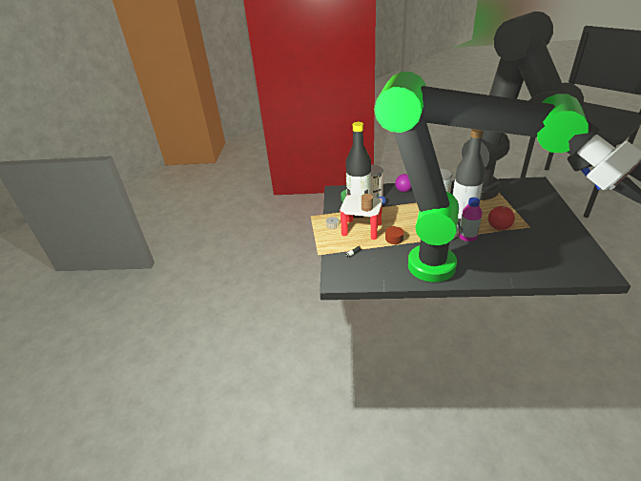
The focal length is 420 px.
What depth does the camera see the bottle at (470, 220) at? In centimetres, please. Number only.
119
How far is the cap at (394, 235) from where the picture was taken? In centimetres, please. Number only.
124
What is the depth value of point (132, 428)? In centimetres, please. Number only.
153
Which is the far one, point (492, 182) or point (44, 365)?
point (44, 365)
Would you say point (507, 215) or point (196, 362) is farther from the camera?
point (196, 362)
